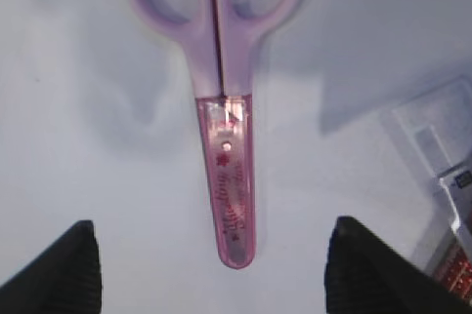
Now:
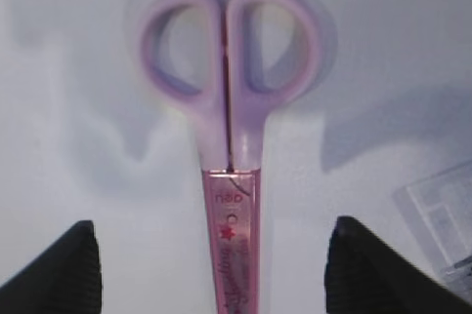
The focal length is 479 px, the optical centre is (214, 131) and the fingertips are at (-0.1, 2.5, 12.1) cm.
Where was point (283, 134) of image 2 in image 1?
[273, 65]
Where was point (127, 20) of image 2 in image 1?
out of view
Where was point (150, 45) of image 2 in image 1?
out of view
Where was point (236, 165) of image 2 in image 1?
[228, 91]
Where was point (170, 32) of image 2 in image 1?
out of view
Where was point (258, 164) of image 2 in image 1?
[249, 89]
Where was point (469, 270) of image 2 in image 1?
[453, 180]
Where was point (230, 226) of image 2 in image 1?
[224, 153]
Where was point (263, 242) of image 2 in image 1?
[258, 168]
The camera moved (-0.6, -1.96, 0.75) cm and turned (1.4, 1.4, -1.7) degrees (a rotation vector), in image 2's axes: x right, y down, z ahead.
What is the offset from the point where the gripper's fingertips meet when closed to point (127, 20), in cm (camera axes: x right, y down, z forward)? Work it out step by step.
In image 1: out of view, so can't triangulate
Estimated depth ≈ 14.2 cm
Right of the camera = (x - centre x) · depth / focal length = (127 - 214) · 14.2 / 479 = -2.6 cm
Down from the camera = (y - centre y) · depth / focal length = (20 - 131) · 14.2 / 479 = -3.3 cm
Offset = (right, down, depth) - fingertips = (-2.6, -3.3, 14.2) - (-0.1, 2.5, 12.1) = (-2.5, -5.8, 2.1) cm
Between the fingers? no
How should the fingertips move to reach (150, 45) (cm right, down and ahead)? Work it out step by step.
In image 1: out of view, so can't triangulate
Estimated depth ≈ 14.3 cm
Right of the camera = (x - centre x) · depth / focal length = (150 - 214) · 14.3 / 479 = -1.9 cm
Down from the camera = (y - centre y) · depth / focal length = (45 - 131) · 14.3 / 479 = -2.6 cm
Offset = (right, down, depth) - fingertips = (-1.9, -2.6, 14.3) - (-0.1, 2.5, 12.1) = (-1.8, -5.1, 2.2) cm
Between the fingers? no
